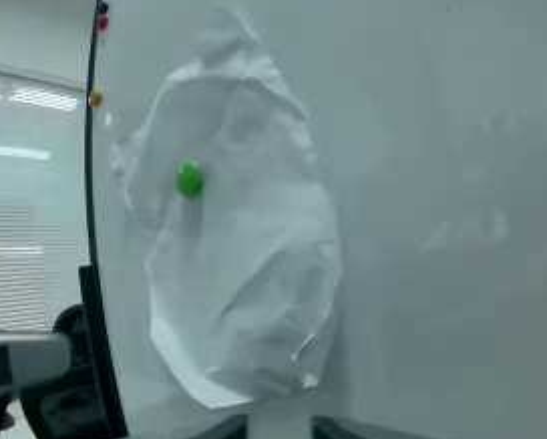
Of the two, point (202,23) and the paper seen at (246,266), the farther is point (202,23).
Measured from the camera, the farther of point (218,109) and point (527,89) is point (218,109).
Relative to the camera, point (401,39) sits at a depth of 157 millimeters.
